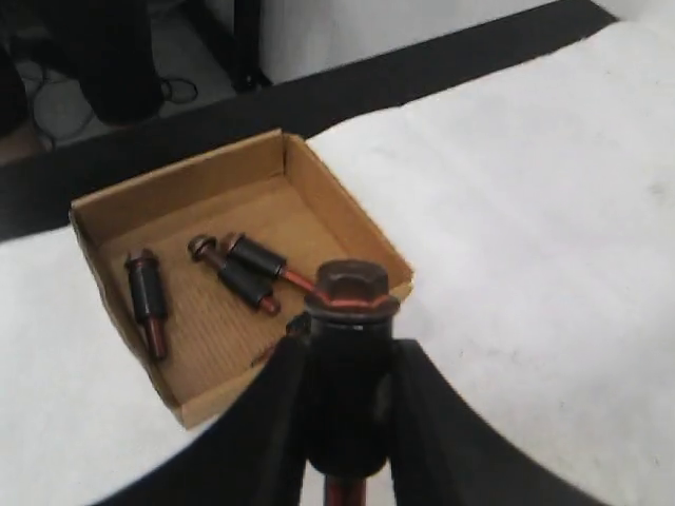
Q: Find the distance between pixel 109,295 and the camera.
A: ~32.2 centimeters
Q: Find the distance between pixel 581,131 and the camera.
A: ~55.9 centimeters
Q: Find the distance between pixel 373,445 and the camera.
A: ~10.7 centimeters
